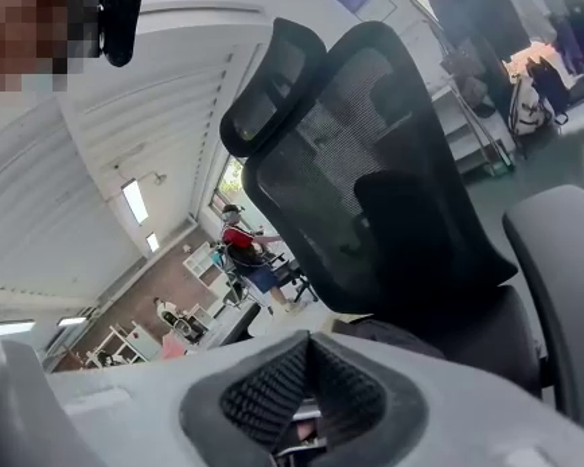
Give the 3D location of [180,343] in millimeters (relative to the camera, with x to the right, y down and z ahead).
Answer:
(-2596, 2558, 4124)

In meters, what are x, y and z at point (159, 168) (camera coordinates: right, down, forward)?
(-2.174, -1.042, 2.945)

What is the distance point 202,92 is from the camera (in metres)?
2.27

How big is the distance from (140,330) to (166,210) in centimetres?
295.2

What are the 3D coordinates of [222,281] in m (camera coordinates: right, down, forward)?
(-1.806, 1.259, 5.116)

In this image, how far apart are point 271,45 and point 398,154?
37.5 cm

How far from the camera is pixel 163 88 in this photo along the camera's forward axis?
172.0 centimetres

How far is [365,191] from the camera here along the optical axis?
1.242 ft

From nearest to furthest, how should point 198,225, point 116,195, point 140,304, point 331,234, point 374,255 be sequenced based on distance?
point 374,255
point 331,234
point 116,195
point 140,304
point 198,225

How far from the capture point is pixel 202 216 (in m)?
5.07

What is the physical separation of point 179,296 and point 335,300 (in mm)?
5183

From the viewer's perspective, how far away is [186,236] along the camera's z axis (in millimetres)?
5176

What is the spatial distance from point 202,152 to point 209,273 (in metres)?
2.96

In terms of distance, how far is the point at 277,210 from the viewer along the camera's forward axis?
1.866 feet

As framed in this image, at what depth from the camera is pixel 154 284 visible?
445.0 centimetres

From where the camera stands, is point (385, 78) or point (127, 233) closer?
point (385, 78)

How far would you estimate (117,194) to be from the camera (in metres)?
2.21

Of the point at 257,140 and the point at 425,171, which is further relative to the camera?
the point at 257,140

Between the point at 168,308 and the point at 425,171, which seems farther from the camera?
the point at 168,308

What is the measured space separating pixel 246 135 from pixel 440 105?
165.0 centimetres

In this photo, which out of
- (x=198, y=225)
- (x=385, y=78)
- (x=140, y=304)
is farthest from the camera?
(x=198, y=225)

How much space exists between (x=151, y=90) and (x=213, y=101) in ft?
3.76

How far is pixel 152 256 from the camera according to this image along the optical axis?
460.1cm
